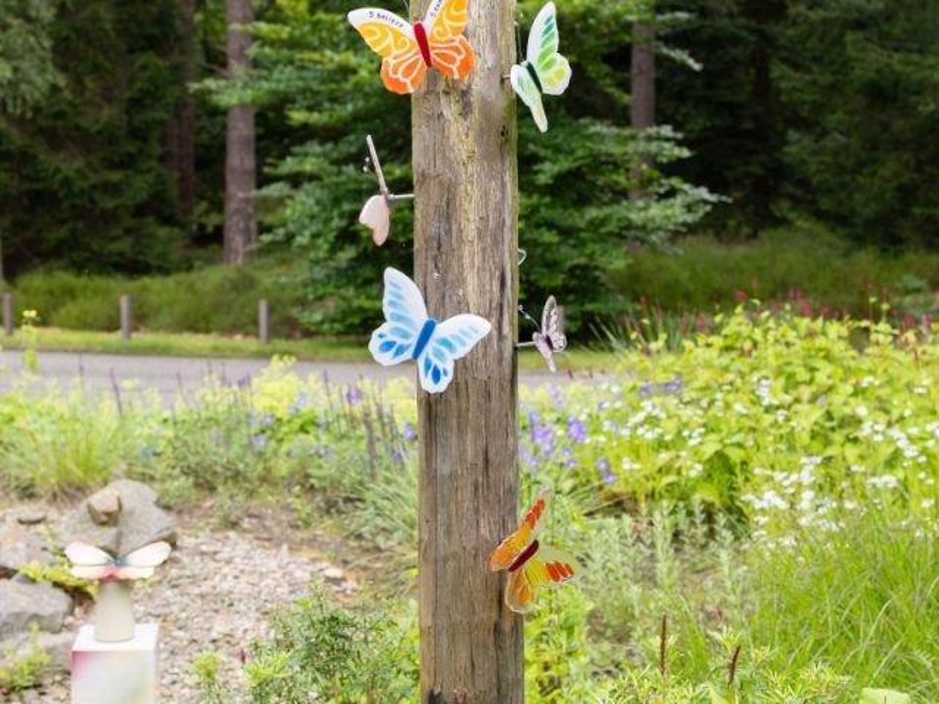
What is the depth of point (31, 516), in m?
5.60
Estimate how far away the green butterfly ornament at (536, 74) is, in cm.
253.9
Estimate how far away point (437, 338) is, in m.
2.40
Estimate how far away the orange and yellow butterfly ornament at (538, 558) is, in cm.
250.4
